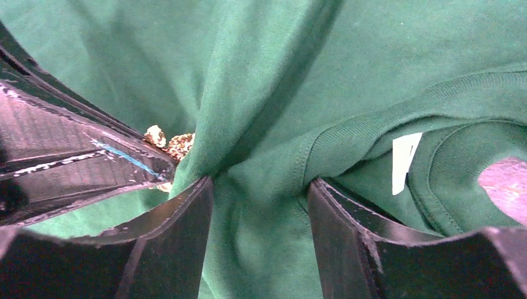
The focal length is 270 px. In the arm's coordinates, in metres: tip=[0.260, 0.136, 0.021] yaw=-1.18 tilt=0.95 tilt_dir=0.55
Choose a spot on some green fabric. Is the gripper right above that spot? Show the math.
Green fabric: pixel (299, 80)
Spot straight below the gripper: (263, 179)
Gap right in the image ≈ 0.020 m
Gap up in the image ≈ 0.060 m
Image right, in the arm's axes = (cos(yaw), sin(yaw)) = (cos(-1.18), sin(-1.18)) = (0.381, -0.925)
Image up, in the arm's axes = (-sin(yaw), cos(yaw)) = (0.925, 0.381)
Move = gap right × image right + gap up × image up = 0.020 × (0.381, -0.925) + 0.060 × (0.925, 0.381) = (0.063, 0.004) m
New position = tip + move = (0.260, 0.136) + (0.063, 0.004) = (0.323, 0.140) m
Length of the move = √(0.063² + 0.004²) = 0.063 m
Lined up (within 0.02 m)? 0.063 ≥ 0.02, so no
